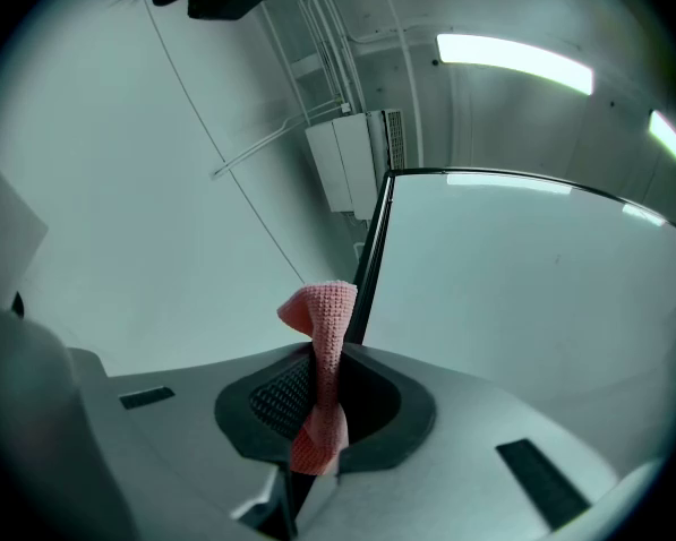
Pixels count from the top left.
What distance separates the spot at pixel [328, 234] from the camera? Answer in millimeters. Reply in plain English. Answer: The spot at pixel [328, 234] lies at roughly 2188 mm from the camera.
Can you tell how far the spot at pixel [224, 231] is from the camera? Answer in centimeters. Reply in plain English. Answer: Looking through the camera, the spot at pixel [224, 231] is about 90.8 cm away.
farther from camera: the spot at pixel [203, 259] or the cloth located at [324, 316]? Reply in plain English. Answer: In this photo, of the spot at pixel [203, 259] and the cloth located at [324, 316], the more distant one is the spot at pixel [203, 259].
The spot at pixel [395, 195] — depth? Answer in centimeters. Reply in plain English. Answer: The camera sees the spot at pixel [395, 195] at a depth of 22.2 cm.
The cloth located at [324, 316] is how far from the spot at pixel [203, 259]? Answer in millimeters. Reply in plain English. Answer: The Euclidean distance from the spot at pixel [203, 259] to the cloth located at [324, 316] measures 1031 mm.
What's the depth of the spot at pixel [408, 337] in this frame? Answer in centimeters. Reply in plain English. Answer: The spot at pixel [408, 337] has a depth from the camera of 10.7 cm.
